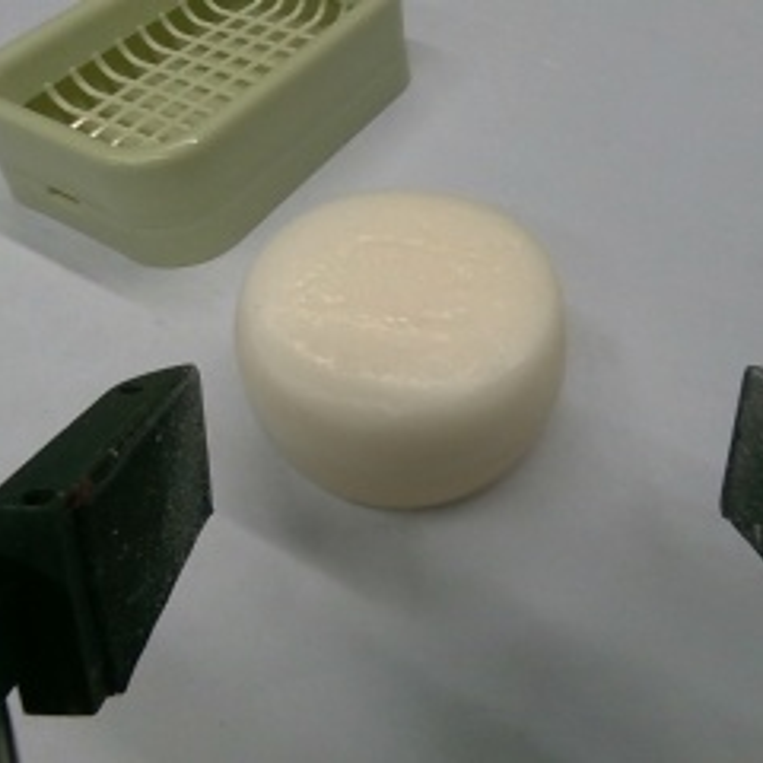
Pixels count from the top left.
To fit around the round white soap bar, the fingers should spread 5.9 centimeters.
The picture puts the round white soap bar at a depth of 12.7 centimeters.
